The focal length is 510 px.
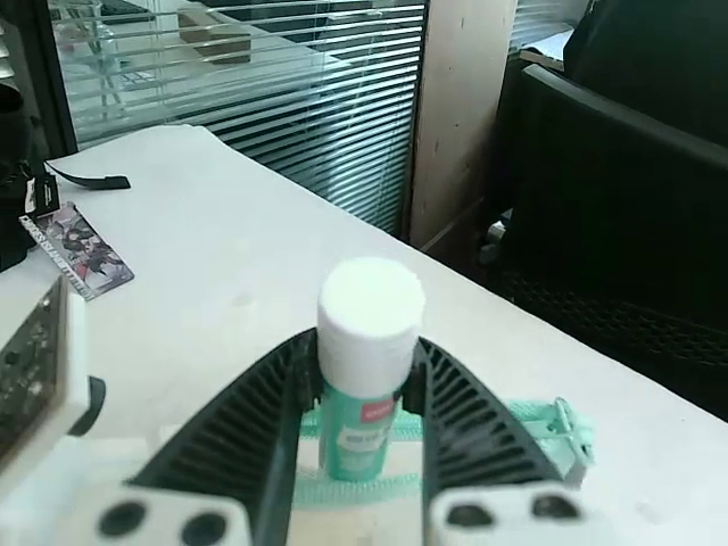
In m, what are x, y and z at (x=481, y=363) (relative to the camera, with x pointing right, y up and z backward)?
(0.097, -0.081, -0.460)

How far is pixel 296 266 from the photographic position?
506 mm

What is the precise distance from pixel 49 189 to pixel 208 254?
0.15m

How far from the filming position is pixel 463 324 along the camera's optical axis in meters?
0.49

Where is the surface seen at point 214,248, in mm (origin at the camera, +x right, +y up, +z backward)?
(-157, 24, -504)

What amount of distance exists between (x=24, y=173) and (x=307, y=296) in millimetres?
261

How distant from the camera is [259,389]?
0.11m

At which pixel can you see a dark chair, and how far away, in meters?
(637, 149), 0.614 meters

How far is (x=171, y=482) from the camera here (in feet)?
0.28

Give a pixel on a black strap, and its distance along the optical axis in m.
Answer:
[85,181], 0.527 m

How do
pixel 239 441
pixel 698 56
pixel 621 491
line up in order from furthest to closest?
pixel 698 56 > pixel 621 491 > pixel 239 441

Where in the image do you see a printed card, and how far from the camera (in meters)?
[79, 249], 0.454 meters

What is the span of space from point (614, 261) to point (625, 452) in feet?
1.21

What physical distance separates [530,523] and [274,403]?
0.06 m

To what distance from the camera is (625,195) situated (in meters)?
0.66

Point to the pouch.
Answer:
(554, 424)

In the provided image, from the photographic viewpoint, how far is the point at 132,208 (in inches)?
20.63

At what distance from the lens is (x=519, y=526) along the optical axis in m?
0.07

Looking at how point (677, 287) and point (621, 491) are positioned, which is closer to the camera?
point (621, 491)

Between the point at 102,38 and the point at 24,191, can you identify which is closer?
the point at 24,191

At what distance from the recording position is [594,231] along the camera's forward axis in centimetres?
71.6

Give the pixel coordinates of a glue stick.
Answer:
(366, 313)
